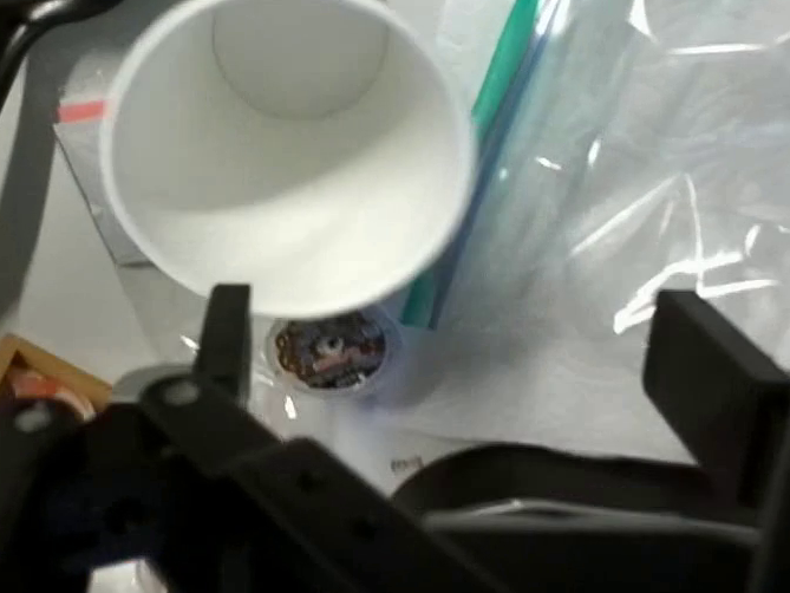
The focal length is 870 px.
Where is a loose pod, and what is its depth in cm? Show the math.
Position in the image: (333, 352)
Edge pixels: (270, 366), (400, 345)
Span in the image = sqrt((400 - 270)^2 + (366 - 345)^2) = 132 px
Real span: about 4.8 cm
Distance = focal length * real span / span in the image = 870 * 4.8 / 132 = 31.6 cm
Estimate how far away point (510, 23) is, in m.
0.285
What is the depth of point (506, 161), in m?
0.320
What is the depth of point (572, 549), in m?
0.093
